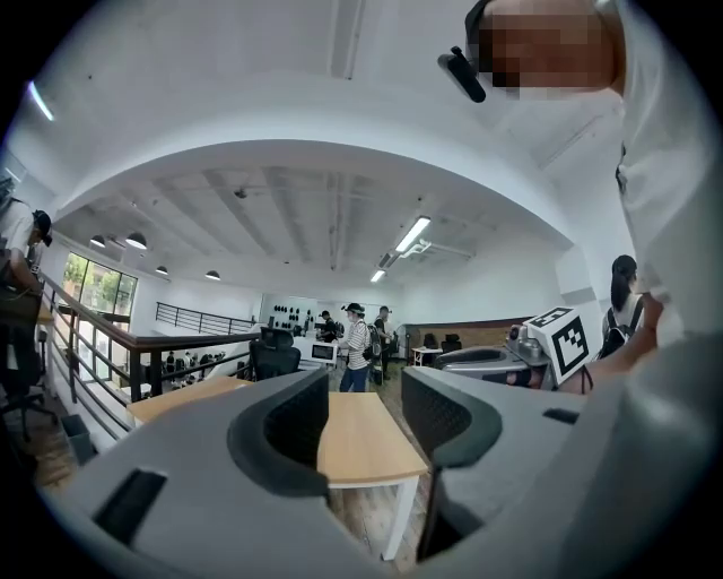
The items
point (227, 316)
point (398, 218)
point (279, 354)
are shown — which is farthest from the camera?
point (227, 316)

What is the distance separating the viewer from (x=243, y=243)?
5.027 m

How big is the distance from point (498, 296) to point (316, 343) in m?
2.976

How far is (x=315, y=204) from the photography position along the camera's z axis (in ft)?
10.589

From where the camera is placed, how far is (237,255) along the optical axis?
5677 mm

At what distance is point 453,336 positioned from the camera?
3.289 m

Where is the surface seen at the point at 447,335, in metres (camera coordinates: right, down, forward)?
(1.775, 0.995, 3.319)

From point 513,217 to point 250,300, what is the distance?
7.208 meters

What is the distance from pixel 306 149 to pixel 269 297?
5.976 metres

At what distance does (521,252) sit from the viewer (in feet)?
6.772

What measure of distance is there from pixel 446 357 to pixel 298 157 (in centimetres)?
115.8

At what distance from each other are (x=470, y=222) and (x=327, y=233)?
3.300 meters

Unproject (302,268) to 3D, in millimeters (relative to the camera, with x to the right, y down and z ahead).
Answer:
(-2253, -719, 6059)

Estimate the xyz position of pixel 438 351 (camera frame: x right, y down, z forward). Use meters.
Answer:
(1.787, 1.497, 3.731)

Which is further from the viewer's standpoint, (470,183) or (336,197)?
(336,197)

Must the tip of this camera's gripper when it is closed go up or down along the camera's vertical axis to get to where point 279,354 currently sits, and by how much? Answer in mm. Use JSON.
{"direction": "down", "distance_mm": 539}

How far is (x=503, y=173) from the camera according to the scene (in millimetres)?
929

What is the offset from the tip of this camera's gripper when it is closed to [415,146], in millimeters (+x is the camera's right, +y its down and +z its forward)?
(292, -877, 694)

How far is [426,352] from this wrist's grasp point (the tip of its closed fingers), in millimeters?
4035

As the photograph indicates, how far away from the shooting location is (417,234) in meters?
2.758

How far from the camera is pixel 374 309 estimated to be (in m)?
6.212

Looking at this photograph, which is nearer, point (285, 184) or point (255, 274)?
point (285, 184)

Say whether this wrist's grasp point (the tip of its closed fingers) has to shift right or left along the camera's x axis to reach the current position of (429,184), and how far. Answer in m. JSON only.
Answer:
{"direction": "right", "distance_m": 0.425}

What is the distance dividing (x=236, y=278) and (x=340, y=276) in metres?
4.019

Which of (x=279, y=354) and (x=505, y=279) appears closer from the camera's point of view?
(x=279, y=354)

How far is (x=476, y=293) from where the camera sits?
3.048 meters

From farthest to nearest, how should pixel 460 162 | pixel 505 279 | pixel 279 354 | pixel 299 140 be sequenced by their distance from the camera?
pixel 505 279
pixel 279 354
pixel 460 162
pixel 299 140
